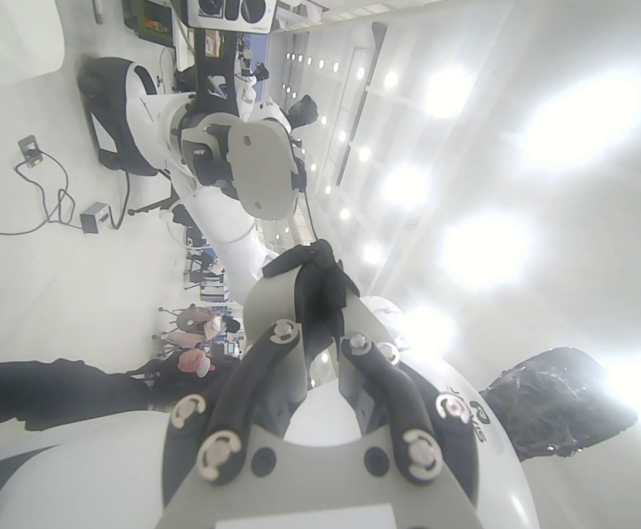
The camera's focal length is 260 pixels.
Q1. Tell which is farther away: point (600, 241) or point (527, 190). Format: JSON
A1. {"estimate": "point (527, 190)"}

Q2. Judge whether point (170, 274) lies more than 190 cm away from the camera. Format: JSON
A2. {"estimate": true}

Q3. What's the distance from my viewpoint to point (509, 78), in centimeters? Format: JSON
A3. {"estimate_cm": 383}

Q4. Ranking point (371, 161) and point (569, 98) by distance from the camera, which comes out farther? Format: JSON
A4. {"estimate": "point (371, 161)"}

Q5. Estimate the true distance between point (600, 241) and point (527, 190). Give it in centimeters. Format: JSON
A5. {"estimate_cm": 106}

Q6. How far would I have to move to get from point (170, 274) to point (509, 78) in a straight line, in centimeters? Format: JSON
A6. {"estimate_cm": 579}

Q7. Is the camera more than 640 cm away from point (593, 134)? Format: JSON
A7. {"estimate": false}

